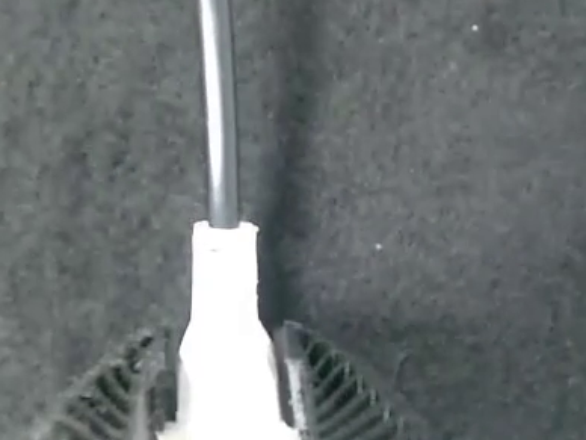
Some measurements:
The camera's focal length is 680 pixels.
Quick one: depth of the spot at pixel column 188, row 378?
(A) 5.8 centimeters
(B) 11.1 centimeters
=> B
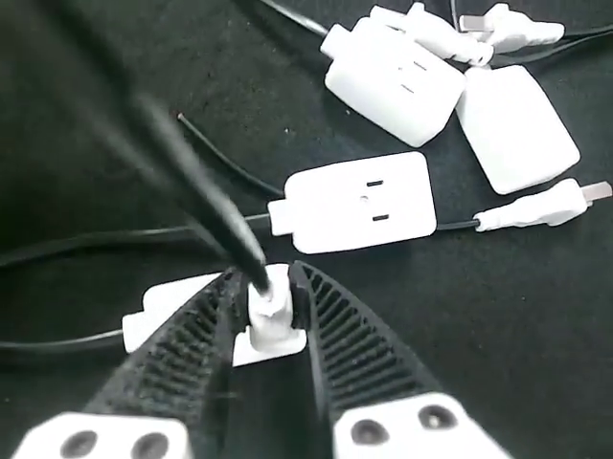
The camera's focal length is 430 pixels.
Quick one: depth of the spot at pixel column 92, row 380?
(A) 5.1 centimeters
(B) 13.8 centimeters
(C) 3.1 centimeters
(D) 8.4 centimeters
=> B
